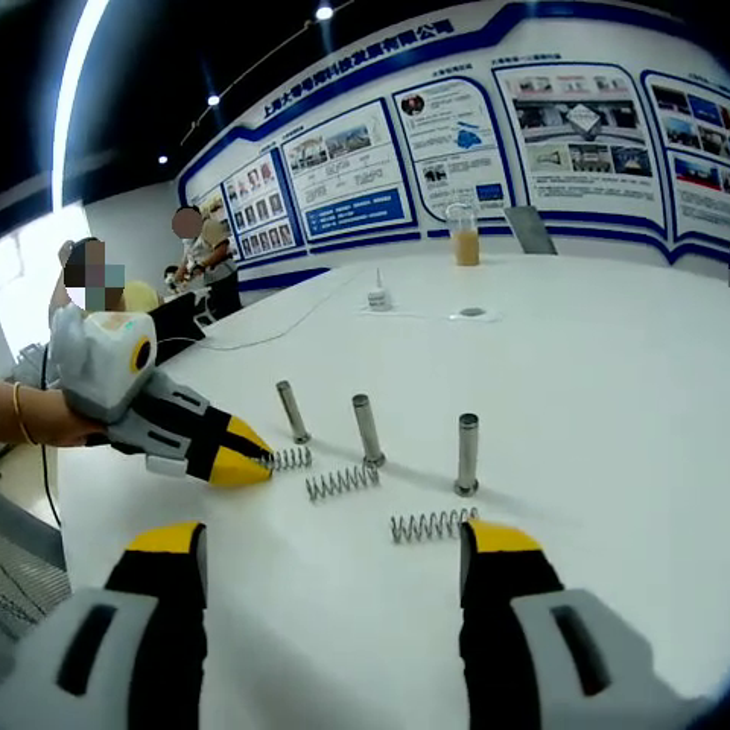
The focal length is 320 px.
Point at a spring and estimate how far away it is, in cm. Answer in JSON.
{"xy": [349, 479], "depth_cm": 22.4}
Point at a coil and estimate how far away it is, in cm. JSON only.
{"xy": [297, 457], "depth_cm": 26.2}
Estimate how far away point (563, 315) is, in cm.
38.2
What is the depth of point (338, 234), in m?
2.651
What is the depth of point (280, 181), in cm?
270.1
